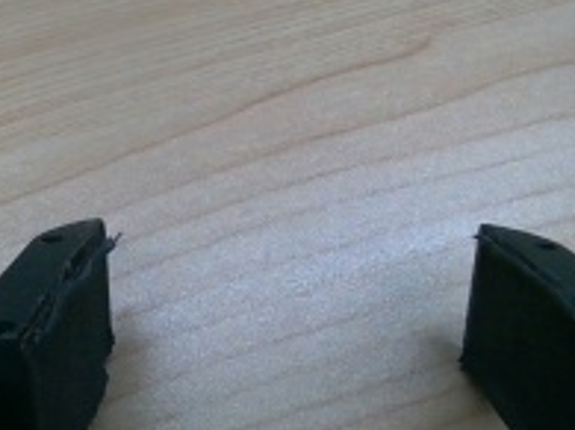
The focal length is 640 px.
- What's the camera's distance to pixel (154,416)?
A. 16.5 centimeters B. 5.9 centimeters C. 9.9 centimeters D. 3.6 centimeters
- C. 9.9 centimeters
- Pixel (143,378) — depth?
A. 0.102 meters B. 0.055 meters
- A. 0.102 meters
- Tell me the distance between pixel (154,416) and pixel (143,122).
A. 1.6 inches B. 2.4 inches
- B. 2.4 inches
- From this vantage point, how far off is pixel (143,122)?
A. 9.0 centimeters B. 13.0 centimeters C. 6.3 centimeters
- B. 13.0 centimeters
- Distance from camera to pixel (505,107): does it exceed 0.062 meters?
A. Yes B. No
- A. Yes
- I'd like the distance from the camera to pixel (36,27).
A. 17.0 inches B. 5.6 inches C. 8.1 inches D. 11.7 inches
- B. 5.6 inches
